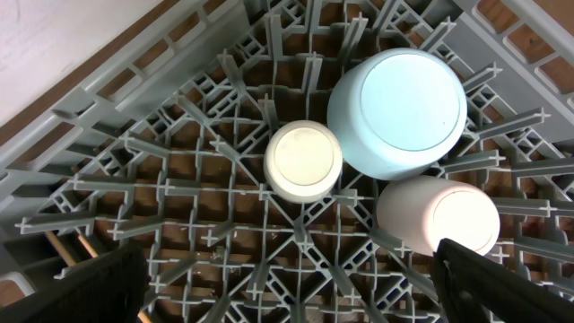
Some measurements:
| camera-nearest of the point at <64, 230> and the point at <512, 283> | point at <512, 283> |
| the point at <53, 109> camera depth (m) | 0.24 |
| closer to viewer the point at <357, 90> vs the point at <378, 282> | point at <357, 90> |
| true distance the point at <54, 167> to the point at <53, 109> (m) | 0.08 |
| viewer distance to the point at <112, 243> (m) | 0.32 |
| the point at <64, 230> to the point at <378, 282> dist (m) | 0.34 |
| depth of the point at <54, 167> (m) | 0.29 |
